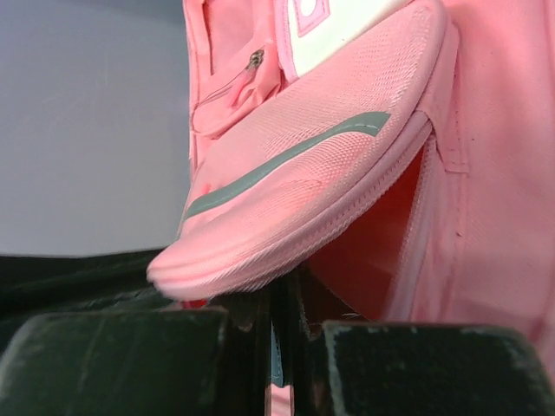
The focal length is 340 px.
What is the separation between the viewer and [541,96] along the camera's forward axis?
118mm

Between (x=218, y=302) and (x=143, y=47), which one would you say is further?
(x=143, y=47)

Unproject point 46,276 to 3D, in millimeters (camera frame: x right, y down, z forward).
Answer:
(-93, 24, 132)

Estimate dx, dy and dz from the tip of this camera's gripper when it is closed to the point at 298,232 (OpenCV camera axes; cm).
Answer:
(0.5, -1.3, -6.2)

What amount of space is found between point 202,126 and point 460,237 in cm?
25.0

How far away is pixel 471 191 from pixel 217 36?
0.279 metres

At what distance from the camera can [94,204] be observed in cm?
51.7

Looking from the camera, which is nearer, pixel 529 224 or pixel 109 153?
pixel 529 224

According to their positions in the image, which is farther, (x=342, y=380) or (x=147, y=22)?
(x=147, y=22)

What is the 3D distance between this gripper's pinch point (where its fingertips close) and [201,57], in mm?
256

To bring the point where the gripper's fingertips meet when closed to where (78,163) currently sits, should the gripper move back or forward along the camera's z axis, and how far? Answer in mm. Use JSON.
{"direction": "forward", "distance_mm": 346}

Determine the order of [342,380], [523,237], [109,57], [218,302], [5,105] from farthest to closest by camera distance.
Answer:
1. [109,57]
2. [5,105]
3. [523,237]
4. [218,302]
5. [342,380]

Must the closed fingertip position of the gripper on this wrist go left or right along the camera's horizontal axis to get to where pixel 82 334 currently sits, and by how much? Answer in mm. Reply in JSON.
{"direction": "left", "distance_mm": 18}

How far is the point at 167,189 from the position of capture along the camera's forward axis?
0.579m

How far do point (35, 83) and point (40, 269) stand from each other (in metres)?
0.444

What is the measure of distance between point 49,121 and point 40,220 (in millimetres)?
139

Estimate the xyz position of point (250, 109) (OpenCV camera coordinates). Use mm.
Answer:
(-26, -79, 259)

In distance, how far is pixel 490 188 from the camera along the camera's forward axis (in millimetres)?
119

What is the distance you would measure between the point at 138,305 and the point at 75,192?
17.45 inches

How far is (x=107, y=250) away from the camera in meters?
0.537

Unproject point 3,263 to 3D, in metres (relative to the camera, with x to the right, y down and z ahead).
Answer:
(-0.108, 0.019, 0.130)

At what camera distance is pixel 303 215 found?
3.48 inches

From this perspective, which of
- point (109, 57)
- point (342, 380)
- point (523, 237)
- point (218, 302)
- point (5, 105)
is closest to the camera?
point (342, 380)

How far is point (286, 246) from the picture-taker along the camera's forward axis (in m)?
0.088

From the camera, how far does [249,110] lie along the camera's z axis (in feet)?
0.852

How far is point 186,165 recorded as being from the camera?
23.20 inches

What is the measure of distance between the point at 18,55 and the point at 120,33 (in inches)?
5.30
